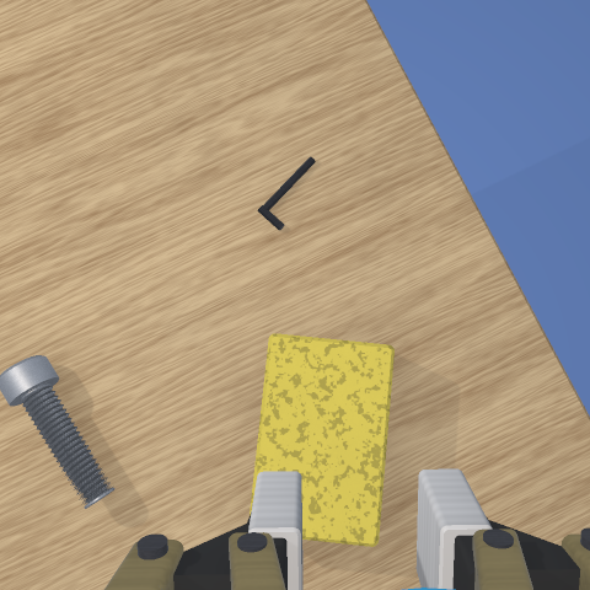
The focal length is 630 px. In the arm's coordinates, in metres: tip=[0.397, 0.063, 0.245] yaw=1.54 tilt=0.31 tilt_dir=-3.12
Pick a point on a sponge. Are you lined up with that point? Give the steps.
Sponge: pixel (328, 430)
Going straight down, the gripper lands at: (332, 428)
Gap right in the image ≈ -0.002 m
Gap up in the image ≈ -0.002 m
Image right, in the arm's axes = (cos(yaw), sin(yaw)) = (cos(1.54), sin(1.54)) = (0.031, 1.000)
Image up, in the arm's axes = (-sin(yaw), cos(yaw)) = (-1.000, 0.031)
Move = gap right × image right + gap up × image up = -0.002 × (0.031, 1.000) + (-0.002) × (-1.000, 0.031) = (0.002, -0.002) m
New position = tip + move = (0.397, 0.063) + (0.002, -0.002) = (0.399, 0.061) m
Distance to move = √(0.002² + (-0.002)²) = 0.003 m
Lined up (within 0.02 m)? 0.003 < 0.02, so yes
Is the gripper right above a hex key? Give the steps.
Hex key: pixel (282, 192)
Going straight down, the gripper lands at: (332, 428)
Gap right in the image ≈ -0.029 m
Gap up in the image ≈ 0.145 m
Image right, in the arm's axes = (cos(yaw), sin(yaw)) = (cos(1.54), sin(1.54)) = (0.031, 1.000)
Image up, in the arm's axes = (-sin(yaw), cos(yaw)) = (-1.000, 0.031)
Move = gap right × image right + gap up × image up = -0.029 × (0.031, 1.000) + 0.145 × (-1.000, 0.031) = (-0.146, -0.025) m
New position = tip + move = (0.397, 0.063) + (-0.146, -0.025) = (0.251, 0.038) m
Distance to move = √((-0.146)² + (-0.025)²) = 0.148 m
Lined up (within 0.02 m)? 0.148 ≥ 0.02, so no
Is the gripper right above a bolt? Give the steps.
Bolt: pixel (54, 423)
Going straight down, the gripper lands at: (332, 428)
Gap right in the image ≈ -0.161 m
Gap up in the image ≈ 0.003 m
Image right, in the arm's axes = (cos(yaw), sin(yaw)) = (cos(1.54), sin(1.54)) = (0.031, 1.000)
Image up, in the arm's axes = (-sin(yaw), cos(yaw)) = (-1.000, 0.031)
Move = gap right × image right + gap up × image up = -0.161 × (0.031, 1.000) + 0.003 × (-1.000, 0.031) = (-0.008, -0.161) m
New position = tip + move = (0.397, 0.063) + (-0.008, -0.161) = (0.389, -0.098) m
Distance to move = √((-0.008)² + (-0.161)²) = 0.161 m
Lined up (within 0.02 m)? 0.161 ≥ 0.02, so no
